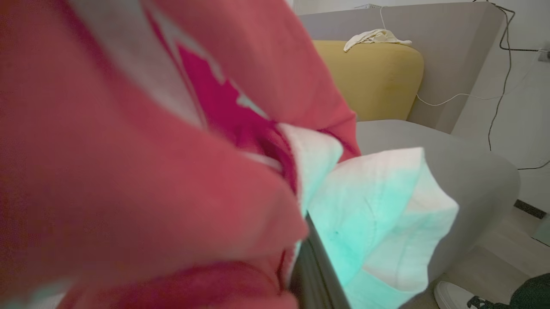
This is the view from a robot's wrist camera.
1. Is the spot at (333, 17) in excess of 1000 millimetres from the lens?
Yes.
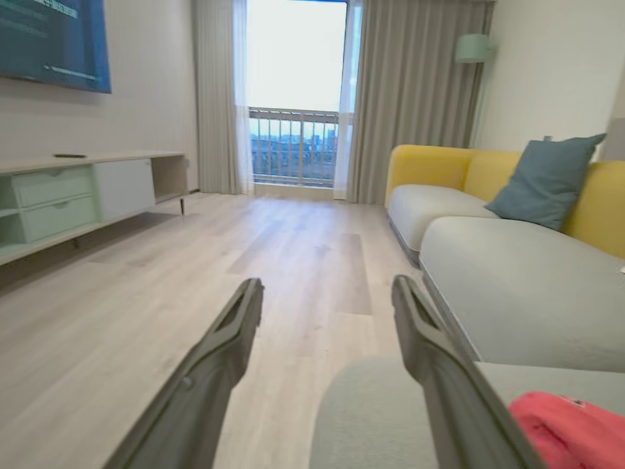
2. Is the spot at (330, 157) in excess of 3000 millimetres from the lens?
Yes.
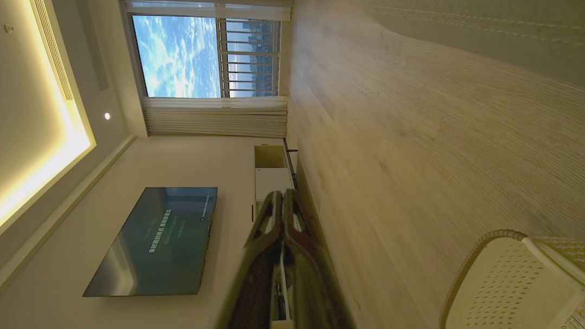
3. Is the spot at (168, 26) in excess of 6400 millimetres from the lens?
No.
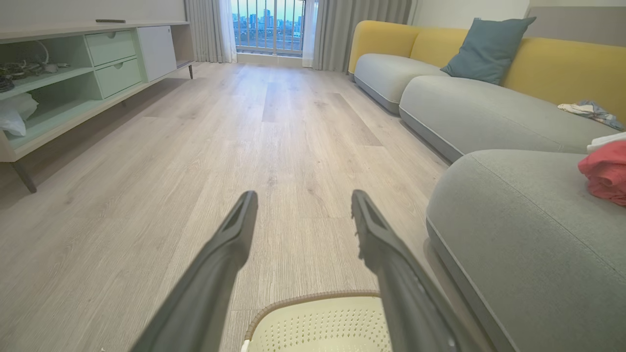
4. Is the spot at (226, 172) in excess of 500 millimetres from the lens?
Yes.
